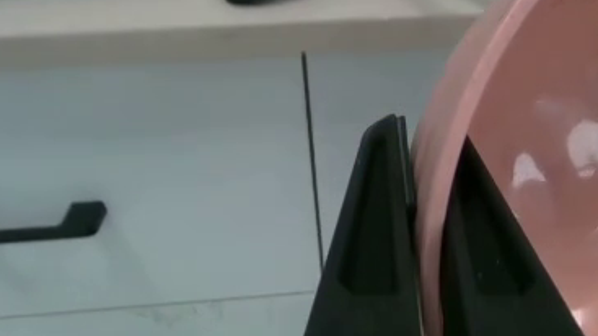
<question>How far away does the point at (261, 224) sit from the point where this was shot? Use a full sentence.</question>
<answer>Measured from the camera, the point at (261, 224) is 37.9 cm away.</answer>
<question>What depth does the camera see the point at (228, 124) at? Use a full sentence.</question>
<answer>The distance from the camera to the point at (228, 124) is 32.5 cm.</answer>
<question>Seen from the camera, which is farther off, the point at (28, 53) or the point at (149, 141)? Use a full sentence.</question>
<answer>In this photo, of the point at (28, 53) and the point at (149, 141), the more distant one is the point at (149, 141).</answer>
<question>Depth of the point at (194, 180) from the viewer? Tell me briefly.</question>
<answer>The point at (194, 180) is at a depth of 35.5 cm.</answer>
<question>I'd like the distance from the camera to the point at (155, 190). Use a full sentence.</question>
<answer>Along the camera's viewing axis, the point at (155, 190) is 36.1 cm out.</answer>
